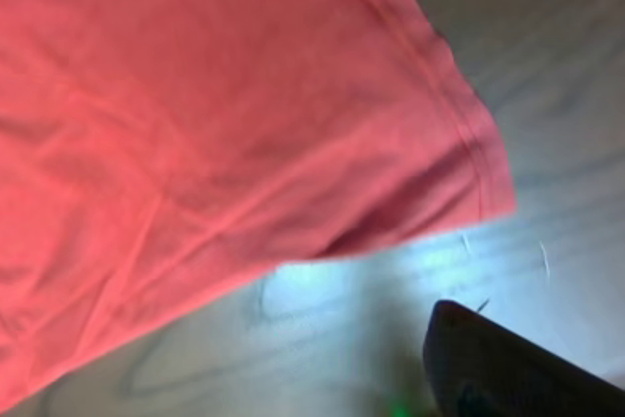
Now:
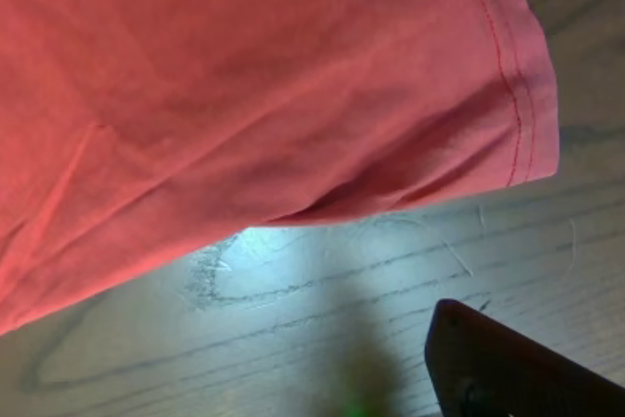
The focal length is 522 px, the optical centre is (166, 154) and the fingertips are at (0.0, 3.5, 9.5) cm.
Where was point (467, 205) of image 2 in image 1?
[453, 237]
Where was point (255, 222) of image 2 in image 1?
[287, 260]
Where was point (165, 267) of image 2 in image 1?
[223, 297]
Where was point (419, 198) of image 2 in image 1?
[411, 235]
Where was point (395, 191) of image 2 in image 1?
[391, 231]
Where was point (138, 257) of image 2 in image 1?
[201, 291]
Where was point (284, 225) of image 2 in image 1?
[309, 261]
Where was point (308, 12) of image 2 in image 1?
[307, 110]
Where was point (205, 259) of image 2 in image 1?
[253, 289]
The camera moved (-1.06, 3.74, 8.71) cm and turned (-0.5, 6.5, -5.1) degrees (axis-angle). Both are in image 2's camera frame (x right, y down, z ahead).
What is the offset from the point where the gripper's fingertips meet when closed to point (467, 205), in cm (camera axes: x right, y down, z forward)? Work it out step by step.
Same point in image 1: (453, 237)
Lens distortion: small
With the camera's turn undone = (453, 237) rotated by (0.5, -6.5, 5.1) degrees = (372, 249)
Shift in x = 372 - 467 = -95 px
Pixels from centre = 372 - 166 = 206 px
Depth = (focal length * move right - pixels from centre * move ahead) / shift = (522 * (-1.06) - 206 * 8.71) / (-95) = (-553.32 - 1794.26) / (-95) = -2347.58 / (-95) = 24.7 cm
Right of the camera = (x - centre x) * depth / focal length = (467 - 166) * 24.7 / 522 = 14.2 cm
Down from the camera = (y - centre y) * depth / focal length = (205 - 154) * 24.7 / 522 = 2.4 cm
Offset = (right, down, depth) - fingertips = (14.2, 2.4, 24.7) - (0.0, 3.5, 9.5) = (14.2, -1.1, 15.2) cm
Is that point where the fingertips would close? no
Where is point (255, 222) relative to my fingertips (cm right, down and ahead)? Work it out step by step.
Same point in image 1: (287, 260)
Lens distortion: small
With the camera's turn undone = (287, 260) rotated by (0.5, -6.5, 5.1) degrees = (216, 261)
Shift in x = 216 - 255 = -39 px
Pixels from centre = 216 - 166 = 50 px
Depth = (focal length * move right - pixels from centre * move ahead) / shift = (522 * (-1.06) - 50 * 8.71) / (-39) = (-553.32 - 435.5) / (-39) = -988.82 / (-39) = 25.4 cm
Right of the camera = (x - centre x) * depth / focal length = (255 - 166) * 25.4 / 522 = 4.3 cm
Down from the camera = (y - centre y) * depth / focal length = (222 - 154) * 25.4 / 522 = 3.3 cm
Offset = (right, down, depth) - fingertips = (4.3, 3.3, 25.4) - (0.0, 3.5, 9.5) = (4.3, -0.2, 15.9) cm
Is that point where the fingertips would close? no
